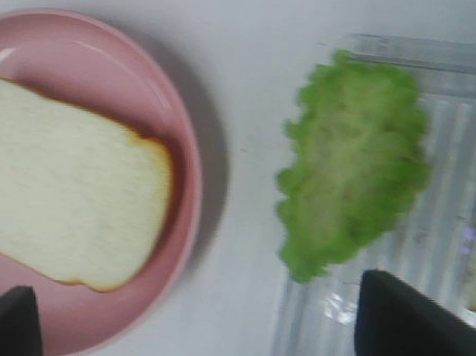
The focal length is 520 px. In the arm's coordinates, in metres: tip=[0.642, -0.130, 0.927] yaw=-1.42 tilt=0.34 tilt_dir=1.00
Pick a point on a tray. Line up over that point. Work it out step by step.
Tray: pixel (469, 83)
Spot straight below the gripper: (264, 192)
Offset right in the image: about 0.104 m
Offset up in the image: about 0.062 m
Image right, in the arm's axes = (cos(yaw), sin(yaw)) = (cos(-1.42), sin(-1.42)) = (0.150, -0.989)
Image up, in the arm's axes = (-sin(yaw), cos(yaw)) = (0.989, 0.150)
Move = offset right * image right + offset up * image up = 0.104 * (0.150, -0.989) + 0.062 * (0.989, 0.150) = (0.077, -0.094) m
Target = tip + move = (0.642, -0.130) + (0.077, -0.094) = (0.719, -0.224) m
Distance to move = sqrt(0.077^2 + (-0.094)^2) = 0.122 m
Lined up already (within 0.02 m)? 0.122 >= 0.02, so no
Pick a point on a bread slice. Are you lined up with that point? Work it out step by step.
Bread slice: pixel (64, 190)
Spot straight below the gripper: (264, 192)
Offset right in the image: about -0.113 m
Offset up in the image: about -0.001 m
Image right, in the arm's axes = (cos(yaw), sin(yaw)) = (cos(-1.42), sin(-1.42)) = (0.150, -0.989)
Image up, in the arm's axes = (-sin(yaw), cos(yaw)) = (0.989, 0.150)
Move = offset right * image right + offset up * image up = -0.113 * (0.150, -0.989) + (-0.001) * (0.989, 0.150) = (-0.018, 0.112) m
Target = tip + move = (0.642, -0.130) + (-0.018, 0.112) = (0.624, -0.018) m
Distance to move = sqrt((-0.018)^2 + 0.112^2) = 0.113 m
Lined up (within 0.02 m)? 0.113 >= 0.02, so no
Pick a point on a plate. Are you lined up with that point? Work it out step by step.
Plate: pixel (67, 55)
Spot straight below the gripper: (264, 192)
Offset right in the image: about -0.122 m
Offset up in the image: about 0.078 m
Image right, in the arm's axes = (cos(yaw), sin(yaw)) = (cos(-1.42), sin(-1.42)) = (0.150, -0.989)
Image up, in the arm's axes = (-sin(yaw), cos(yaw)) = (0.989, 0.150)
Move = offset right * image right + offset up * image up = -0.122 * (0.150, -0.989) + 0.078 * (0.989, 0.150) = (0.059, 0.132) m
Target = tip + move = (0.642, -0.130) + (0.059, 0.132) = (0.701, 0.002) m
Distance to move = sqrt(0.059^2 + 0.132^2) = 0.145 m
Lined up (within 0.02 m)? 0.145 >= 0.02, so no
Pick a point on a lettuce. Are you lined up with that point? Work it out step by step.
Lettuce: pixel (358, 173)
Spot straight below the gripper: (264, 192)
Offset right in the image: about 0.049 m
Offset up in the image: about 0.016 m
Image right, in the arm's axes = (cos(yaw), sin(yaw)) = (cos(-1.42), sin(-1.42)) = (0.150, -0.989)
Image up, in the arm's axes = (-sin(yaw), cos(yaw)) = (0.989, 0.150)
Move = offset right * image right + offset up * image up = 0.049 * (0.150, -0.989) + 0.016 * (0.989, 0.150) = (0.023, -0.046) m
Target = tip + move = (0.642, -0.130) + (0.023, -0.046) = (0.665, -0.176) m
Distance to move = sqrt(0.023^2 + (-0.046)^2) = 0.051 m
Lined up (within 0.02 m)? 0.051 >= 0.02, so no
